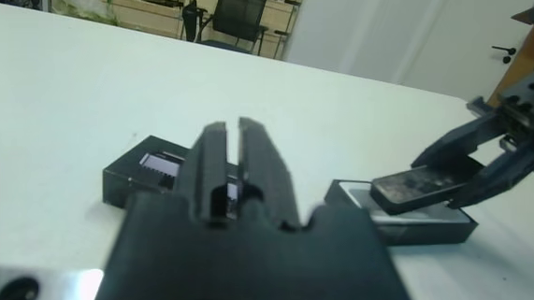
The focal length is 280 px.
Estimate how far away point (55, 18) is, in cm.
54.9
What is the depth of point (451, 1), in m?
2.334
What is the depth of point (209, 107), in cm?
35.0
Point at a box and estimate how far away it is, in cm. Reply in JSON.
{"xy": [436, 224], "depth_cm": 20.5}
